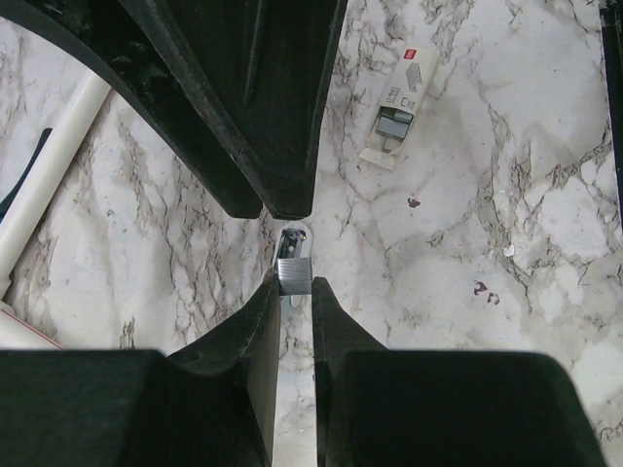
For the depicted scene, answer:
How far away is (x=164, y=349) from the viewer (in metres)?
0.319

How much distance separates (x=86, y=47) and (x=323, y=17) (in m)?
0.078

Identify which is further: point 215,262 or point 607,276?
point 215,262

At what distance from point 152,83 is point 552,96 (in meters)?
0.289

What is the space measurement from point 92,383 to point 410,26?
36.6cm

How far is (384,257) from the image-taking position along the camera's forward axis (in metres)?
0.293

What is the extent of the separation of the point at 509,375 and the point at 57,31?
0.512 ft

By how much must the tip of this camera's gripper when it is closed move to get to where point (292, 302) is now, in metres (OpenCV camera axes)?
(-0.011, 0.032, 0.153)

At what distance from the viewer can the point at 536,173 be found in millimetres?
279

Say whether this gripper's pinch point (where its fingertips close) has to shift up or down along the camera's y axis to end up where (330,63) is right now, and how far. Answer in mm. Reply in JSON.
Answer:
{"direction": "up", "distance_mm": 70}

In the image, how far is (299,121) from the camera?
112 millimetres

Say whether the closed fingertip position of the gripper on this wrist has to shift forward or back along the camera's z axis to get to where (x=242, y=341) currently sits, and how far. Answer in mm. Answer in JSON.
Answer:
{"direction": "back", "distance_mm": 65}

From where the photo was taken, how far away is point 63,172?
370 mm

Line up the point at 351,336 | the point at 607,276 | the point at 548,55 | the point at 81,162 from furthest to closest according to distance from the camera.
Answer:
the point at 81,162, the point at 548,55, the point at 607,276, the point at 351,336

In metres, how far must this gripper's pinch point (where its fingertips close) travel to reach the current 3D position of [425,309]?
0.160

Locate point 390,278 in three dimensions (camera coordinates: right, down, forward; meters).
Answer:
(0.057, 0.031, 0.289)

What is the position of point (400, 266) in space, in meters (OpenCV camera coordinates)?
(0.065, 0.021, 0.289)

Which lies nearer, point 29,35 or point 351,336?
point 351,336

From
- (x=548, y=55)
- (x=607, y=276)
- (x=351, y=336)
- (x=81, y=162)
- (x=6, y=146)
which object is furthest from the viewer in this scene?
(x=6, y=146)

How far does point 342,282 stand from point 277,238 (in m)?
0.064

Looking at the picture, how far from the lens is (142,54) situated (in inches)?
5.10

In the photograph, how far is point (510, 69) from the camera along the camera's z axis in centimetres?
29.8

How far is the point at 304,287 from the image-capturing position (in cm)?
13.7

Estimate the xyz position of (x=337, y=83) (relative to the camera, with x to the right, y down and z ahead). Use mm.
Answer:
(20, -135, 331)

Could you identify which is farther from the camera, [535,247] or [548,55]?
[548,55]

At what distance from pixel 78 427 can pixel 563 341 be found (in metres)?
0.297

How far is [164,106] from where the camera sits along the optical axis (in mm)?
133
